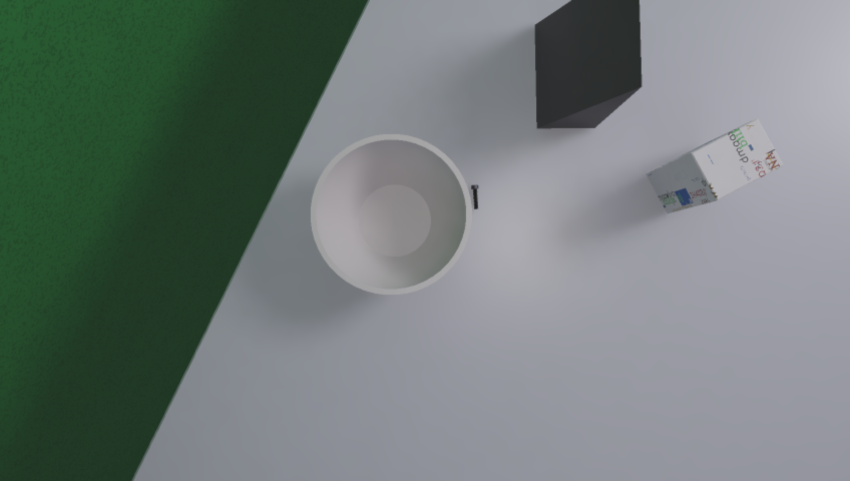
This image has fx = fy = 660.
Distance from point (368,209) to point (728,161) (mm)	272
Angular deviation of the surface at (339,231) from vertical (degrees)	28
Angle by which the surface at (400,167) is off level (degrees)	60
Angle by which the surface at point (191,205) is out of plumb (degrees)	0
